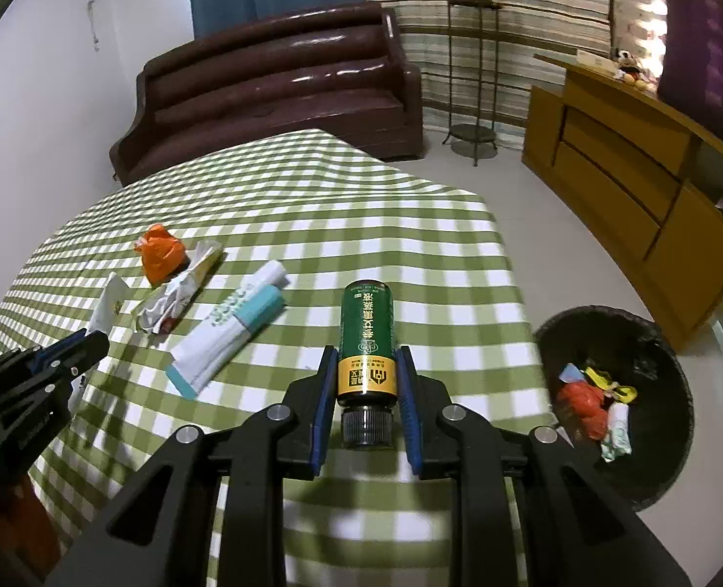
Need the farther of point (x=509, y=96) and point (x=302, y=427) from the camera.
Point (x=509, y=96).
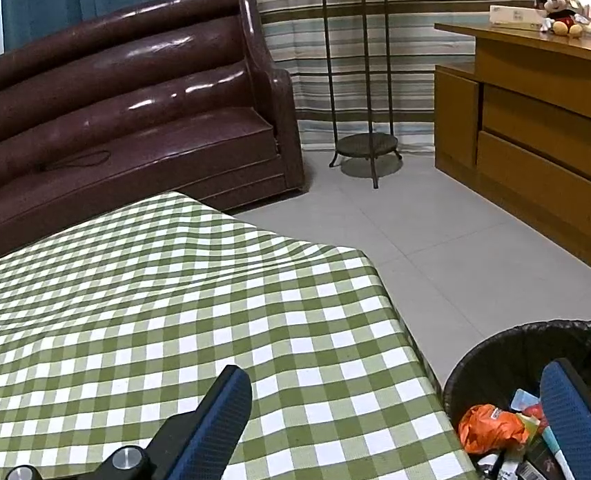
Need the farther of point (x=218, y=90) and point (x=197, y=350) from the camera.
Point (x=218, y=90).
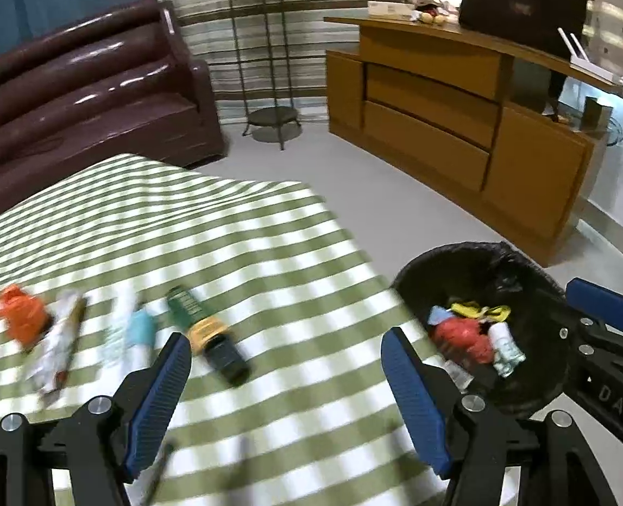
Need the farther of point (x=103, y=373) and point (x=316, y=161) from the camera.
Point (x=316, y=161).
